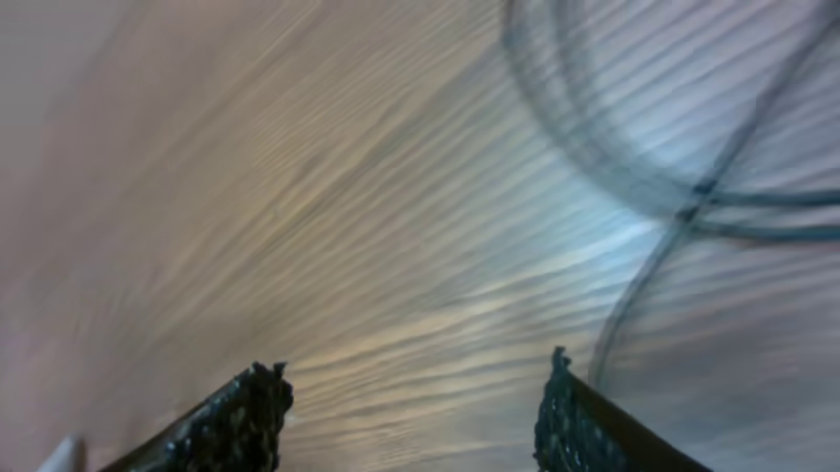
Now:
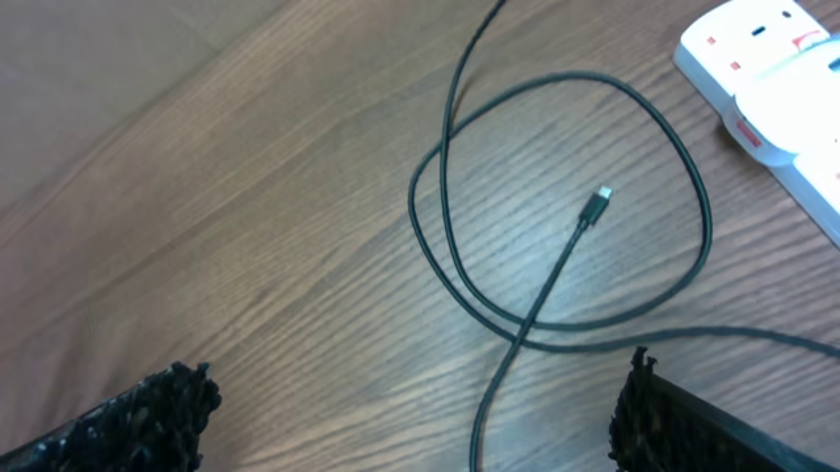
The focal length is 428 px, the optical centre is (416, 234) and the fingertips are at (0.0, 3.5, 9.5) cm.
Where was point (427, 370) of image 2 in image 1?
[525, 267]
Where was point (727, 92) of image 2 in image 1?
out of view
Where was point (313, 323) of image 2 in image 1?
[369, 201]
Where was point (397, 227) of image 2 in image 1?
[488, 59]
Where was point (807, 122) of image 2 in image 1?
out of view
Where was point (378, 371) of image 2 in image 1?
[455, 267]
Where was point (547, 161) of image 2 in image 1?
out of view
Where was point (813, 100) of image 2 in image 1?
out of view
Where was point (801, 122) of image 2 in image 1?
out of view
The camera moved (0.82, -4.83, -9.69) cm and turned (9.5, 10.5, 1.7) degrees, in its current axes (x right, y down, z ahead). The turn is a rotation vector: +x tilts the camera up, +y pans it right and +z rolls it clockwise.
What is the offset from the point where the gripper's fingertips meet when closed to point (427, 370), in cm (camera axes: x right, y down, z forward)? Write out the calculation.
In image 1: (525, 267)
Lens distortion: small
Without the rotation = (525, 267) rotated by (-9.5, -10.5, -1.7) degrees = (448, 336)
Parallax in y = 336 − 370 = -34 px
Pixels from centre = 336 − 234 = 102 px
Depth = (focal length × move down − pixels from centre × move ahead) ÷ parallax = (428 × (-4.83) − 102 × (-9.69)) ÷ (-34) = (-2067.24 − (-988.38)) ÷ (-34) = -1078.86 ÷ (-34) = 31.7 cm
Right of the camera = (x − centre x) × depth ÷ focal length = (427 − 416) × 31.7 ÷ 428 = 0.8 cm
Down from the camera = (y − centre y) × depth ÷ focal length = (370 − 234) × 31.7 ÷ 428 = 10.1 cm
From the fingertips = (right, down, depth) − fingertips = (0.8, 10.1, 31.7) − (0.0, 3.5, 9.5) = (0.8, 6.6, 22.2) cm
Between the fingers? no
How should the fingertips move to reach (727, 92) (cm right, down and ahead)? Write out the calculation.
In image 1: out of view, so can't triangulate
Estimated depth ≈ 25.0 cm
Right of the camera ≈ 18.5 cm
Down from the camera ≈ -8.4 cm
From the fingertips = (right, down, depth) − fingertips = (18.5, -8.4, 25.0) − (0.0, 3.5, 9.5) = (18.5, -11.9, 15.5) cm
Between the fingers? no
